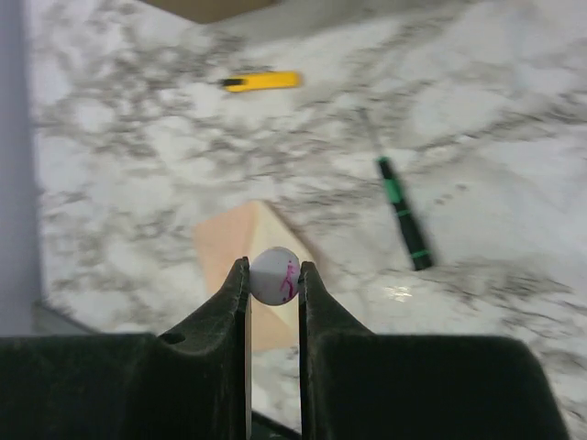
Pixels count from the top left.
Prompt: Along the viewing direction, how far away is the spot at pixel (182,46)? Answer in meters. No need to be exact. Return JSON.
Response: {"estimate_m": 0.42}

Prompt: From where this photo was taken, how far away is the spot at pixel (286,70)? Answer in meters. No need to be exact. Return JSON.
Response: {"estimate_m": 0.35}

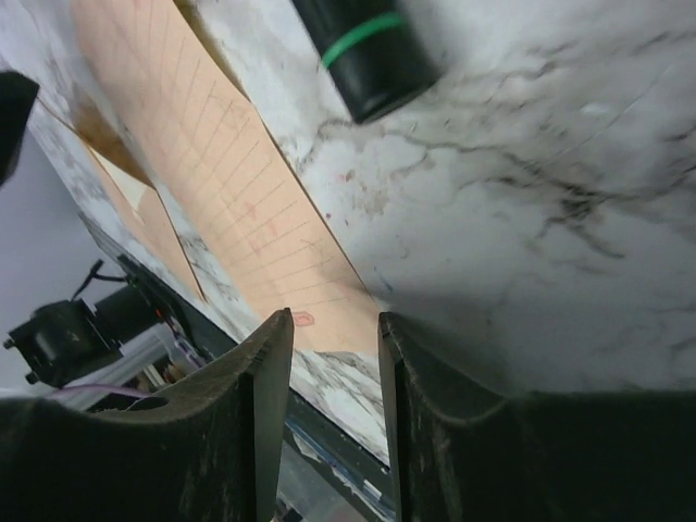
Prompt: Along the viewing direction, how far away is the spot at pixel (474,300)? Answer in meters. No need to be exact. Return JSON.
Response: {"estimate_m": 0.11}

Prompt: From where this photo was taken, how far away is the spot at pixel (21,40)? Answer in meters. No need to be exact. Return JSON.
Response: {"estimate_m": 0.33}

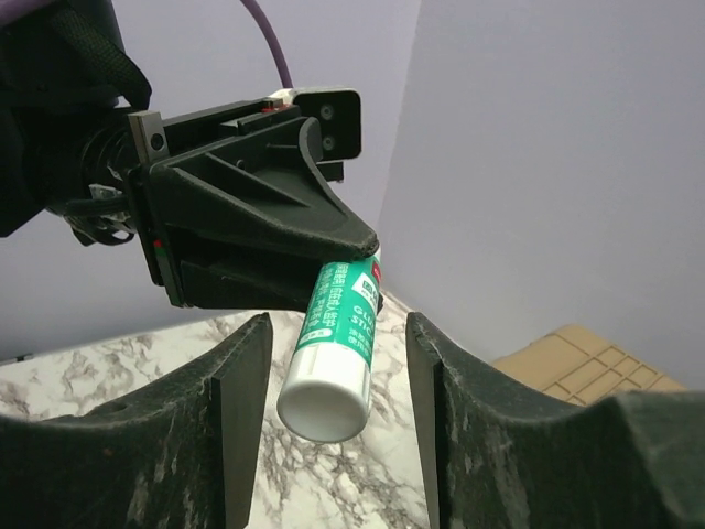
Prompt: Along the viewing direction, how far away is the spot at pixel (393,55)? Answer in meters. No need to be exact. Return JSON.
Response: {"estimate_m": 0.79}

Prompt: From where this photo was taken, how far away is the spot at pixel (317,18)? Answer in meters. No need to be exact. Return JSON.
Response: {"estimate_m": 0.68}

